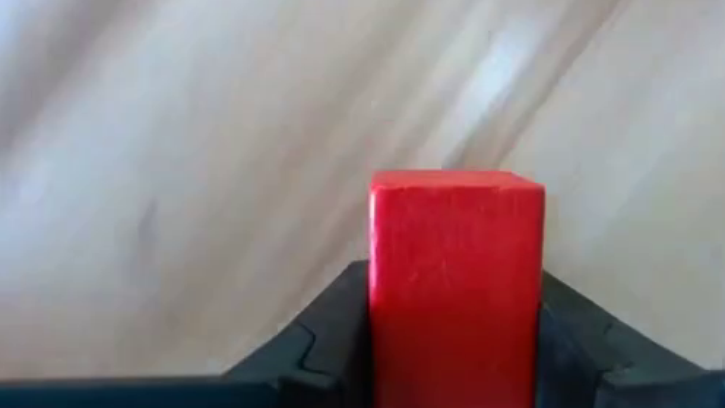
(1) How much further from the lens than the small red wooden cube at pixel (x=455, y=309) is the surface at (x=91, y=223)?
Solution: around 1.8in
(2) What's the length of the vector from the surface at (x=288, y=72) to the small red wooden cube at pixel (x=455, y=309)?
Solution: around 3.0in
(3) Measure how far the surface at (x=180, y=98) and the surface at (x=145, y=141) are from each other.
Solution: around 0.6in
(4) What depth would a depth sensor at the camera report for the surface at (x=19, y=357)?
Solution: around 5.1in
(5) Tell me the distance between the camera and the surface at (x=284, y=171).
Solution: around 4.9in
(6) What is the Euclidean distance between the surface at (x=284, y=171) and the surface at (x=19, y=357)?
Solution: around 3.3in
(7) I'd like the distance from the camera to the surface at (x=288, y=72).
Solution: around 4.9in
